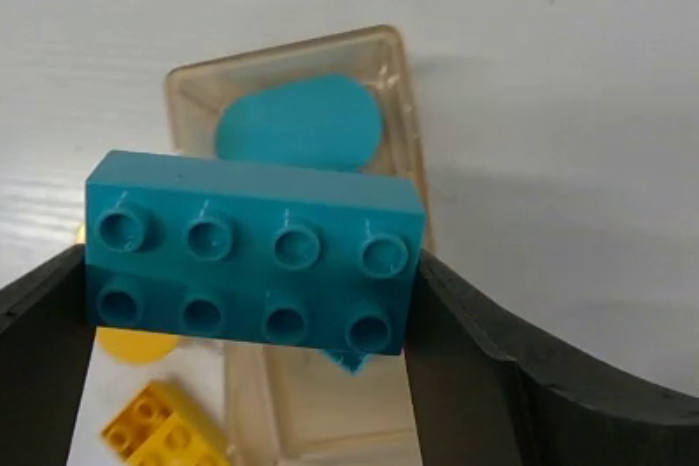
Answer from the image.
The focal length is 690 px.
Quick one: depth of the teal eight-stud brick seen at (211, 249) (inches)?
Roughly 5.0 inches from the viewpoint.
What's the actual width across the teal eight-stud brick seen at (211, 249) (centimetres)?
roughly 3.5 centimetres
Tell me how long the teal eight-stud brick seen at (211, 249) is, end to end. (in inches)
close to 2.4 inches
